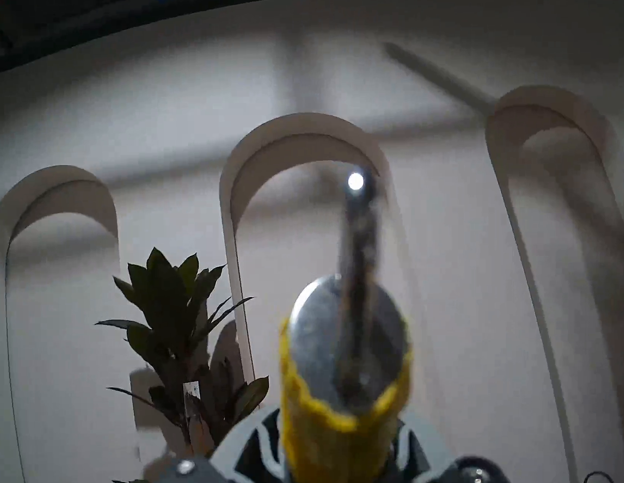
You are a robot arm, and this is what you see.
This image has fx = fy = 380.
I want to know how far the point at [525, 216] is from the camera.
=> 1843 millimeters.
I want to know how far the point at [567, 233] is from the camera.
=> 1802 millimeters.
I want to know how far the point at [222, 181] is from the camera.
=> 1798 millimeters.
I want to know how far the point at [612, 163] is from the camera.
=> 1820 millimeters.
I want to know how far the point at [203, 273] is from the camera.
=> 1473 millimeters.
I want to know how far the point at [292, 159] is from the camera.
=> 1988 millimeters.
